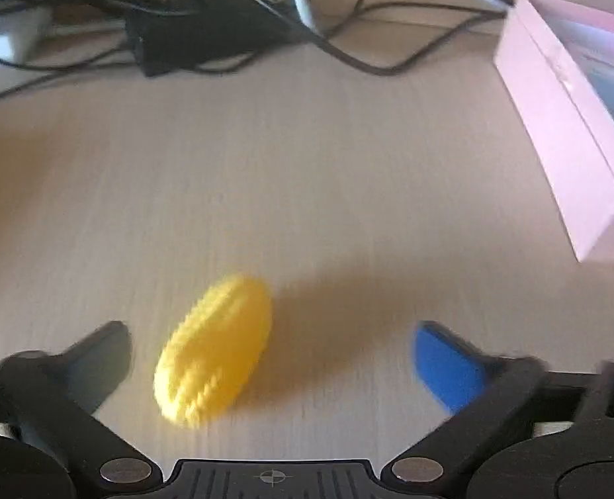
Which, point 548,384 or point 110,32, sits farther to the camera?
point 110,32

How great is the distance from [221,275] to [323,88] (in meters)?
0.16

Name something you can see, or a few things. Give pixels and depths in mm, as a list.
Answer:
- black power adapter [214, 25]: 312 mm
- yellow toy corn cob [214, 349]: 175 mm

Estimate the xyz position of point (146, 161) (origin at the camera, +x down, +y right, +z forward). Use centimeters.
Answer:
(-4.9, -9.0, 26.9)

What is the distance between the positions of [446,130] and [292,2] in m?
0.17

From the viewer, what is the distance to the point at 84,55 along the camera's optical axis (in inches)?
13.10

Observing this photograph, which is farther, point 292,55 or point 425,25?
point 425,25

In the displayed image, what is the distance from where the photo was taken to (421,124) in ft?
1.01

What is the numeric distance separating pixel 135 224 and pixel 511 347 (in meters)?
0.19

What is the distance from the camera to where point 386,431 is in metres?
0.19

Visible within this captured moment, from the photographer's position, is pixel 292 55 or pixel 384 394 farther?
pixel 292 55

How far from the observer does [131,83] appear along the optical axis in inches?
12.41

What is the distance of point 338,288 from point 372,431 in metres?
0.07

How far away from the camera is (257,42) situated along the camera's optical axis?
331 millimetres

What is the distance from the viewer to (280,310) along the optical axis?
0.22m

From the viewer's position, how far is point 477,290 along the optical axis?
0.23 m

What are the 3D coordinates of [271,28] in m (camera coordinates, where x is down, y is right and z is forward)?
(-0.148, -0.023, 0.312)

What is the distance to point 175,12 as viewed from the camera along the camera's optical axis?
0.31 meters
